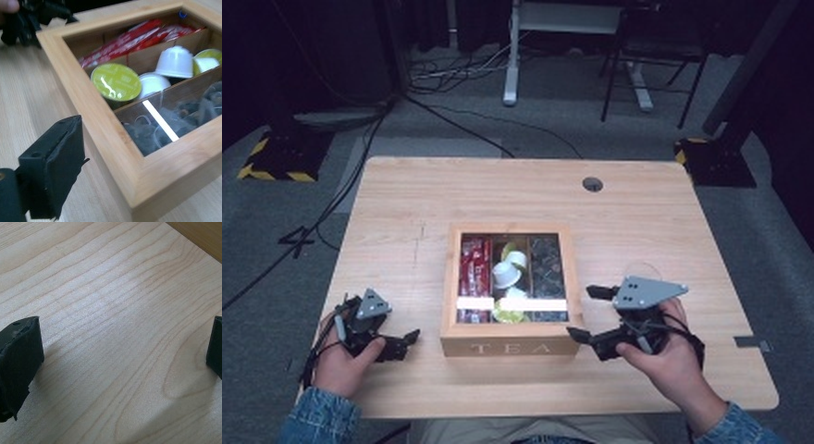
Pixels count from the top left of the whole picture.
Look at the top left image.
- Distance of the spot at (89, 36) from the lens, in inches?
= 10.7
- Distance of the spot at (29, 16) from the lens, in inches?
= 12.9
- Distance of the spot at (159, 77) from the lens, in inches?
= 8.9
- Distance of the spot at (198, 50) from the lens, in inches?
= 10.7
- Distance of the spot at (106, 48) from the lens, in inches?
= 10.8
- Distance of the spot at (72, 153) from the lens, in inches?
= 3.3
